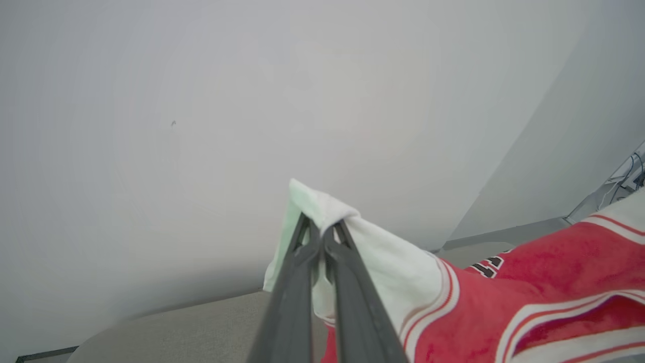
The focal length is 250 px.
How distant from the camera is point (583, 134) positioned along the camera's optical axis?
0.838m

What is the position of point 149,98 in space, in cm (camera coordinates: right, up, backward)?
(-21.1, 11.5, -29.2)

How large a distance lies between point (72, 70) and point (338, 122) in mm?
344

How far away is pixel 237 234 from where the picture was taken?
1.686 feet

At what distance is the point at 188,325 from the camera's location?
1.481 ft

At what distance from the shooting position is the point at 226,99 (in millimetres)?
334

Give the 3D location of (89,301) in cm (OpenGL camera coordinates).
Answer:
(-48.8, -22.8, -48.9)

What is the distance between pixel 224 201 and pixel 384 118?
0.332 meters

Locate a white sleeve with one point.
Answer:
(393,262)

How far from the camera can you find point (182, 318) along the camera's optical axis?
1.507 feet

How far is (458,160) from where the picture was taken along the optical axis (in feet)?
2.071

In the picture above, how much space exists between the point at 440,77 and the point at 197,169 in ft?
1.479

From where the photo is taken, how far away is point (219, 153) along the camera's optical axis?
38.4 centimetres

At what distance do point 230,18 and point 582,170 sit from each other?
1.473m

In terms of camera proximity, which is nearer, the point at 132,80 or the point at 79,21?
the point at 79,21

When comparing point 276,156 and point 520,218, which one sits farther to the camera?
point 520,218

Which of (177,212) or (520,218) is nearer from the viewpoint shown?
(177,212)

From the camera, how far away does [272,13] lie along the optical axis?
11.41 inches
